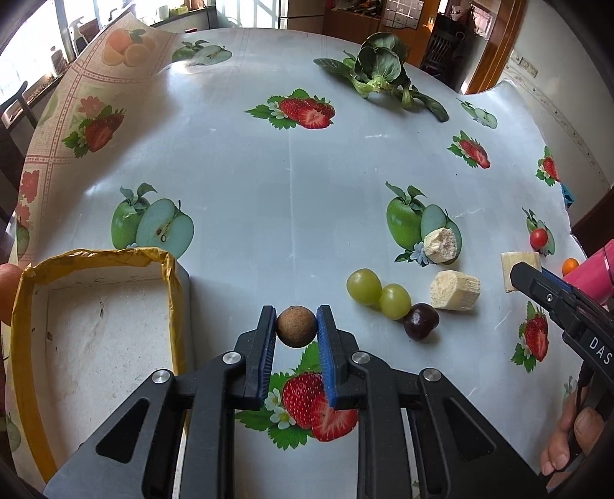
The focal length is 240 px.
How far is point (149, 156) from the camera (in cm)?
19.0
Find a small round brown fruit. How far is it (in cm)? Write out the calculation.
Pixel: (296, 326)
Edge pixels: (296, 305), (296, 348)
Size in pixels = 348 - 305 = 43 px
Physical size ≈ 2.1 cm
Distance from the camera = focal length · physical size / size in pixels = 240 · 2.1 / 43 = 11.7 cm
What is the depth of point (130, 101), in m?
0.20
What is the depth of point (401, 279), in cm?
17.9
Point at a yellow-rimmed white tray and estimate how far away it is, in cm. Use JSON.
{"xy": [169, 276], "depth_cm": 12.9}
